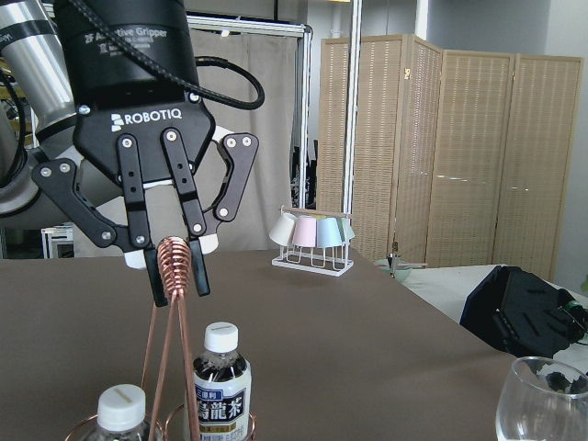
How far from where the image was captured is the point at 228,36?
191.2 cm

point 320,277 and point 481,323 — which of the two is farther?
point 320,277

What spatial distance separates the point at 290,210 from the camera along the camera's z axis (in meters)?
1.35

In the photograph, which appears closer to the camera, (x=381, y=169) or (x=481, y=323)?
(x=481, y=323)

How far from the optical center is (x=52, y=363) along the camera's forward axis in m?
0.74

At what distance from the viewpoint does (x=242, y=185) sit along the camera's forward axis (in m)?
0.28

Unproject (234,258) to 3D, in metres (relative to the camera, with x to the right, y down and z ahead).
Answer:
(-0.197, 0.129, 1.387)

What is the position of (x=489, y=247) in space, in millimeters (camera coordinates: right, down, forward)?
(1100, 161, 2409)

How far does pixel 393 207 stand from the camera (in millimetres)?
1990

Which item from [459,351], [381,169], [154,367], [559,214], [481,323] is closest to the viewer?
[154,367]

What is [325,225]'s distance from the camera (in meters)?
1.23

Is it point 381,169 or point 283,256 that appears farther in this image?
point 381,169

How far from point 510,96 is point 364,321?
1877mm

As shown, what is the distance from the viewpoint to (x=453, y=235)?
237.1 cm

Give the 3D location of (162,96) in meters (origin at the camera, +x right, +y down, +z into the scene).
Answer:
(-0.083, -0.077, 0.265)

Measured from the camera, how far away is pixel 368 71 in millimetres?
1923

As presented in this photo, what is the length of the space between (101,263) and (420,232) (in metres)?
1.60

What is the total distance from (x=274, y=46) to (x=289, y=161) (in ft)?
1.74

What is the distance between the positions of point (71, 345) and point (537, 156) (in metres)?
2.42

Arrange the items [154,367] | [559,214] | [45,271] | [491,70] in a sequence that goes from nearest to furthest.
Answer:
[154,367] < [45,271] < [491,70] < [559,214]

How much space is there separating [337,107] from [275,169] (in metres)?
0.42

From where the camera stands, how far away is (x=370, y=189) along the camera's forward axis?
2016mm

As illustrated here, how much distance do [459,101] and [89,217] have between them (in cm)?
229.7
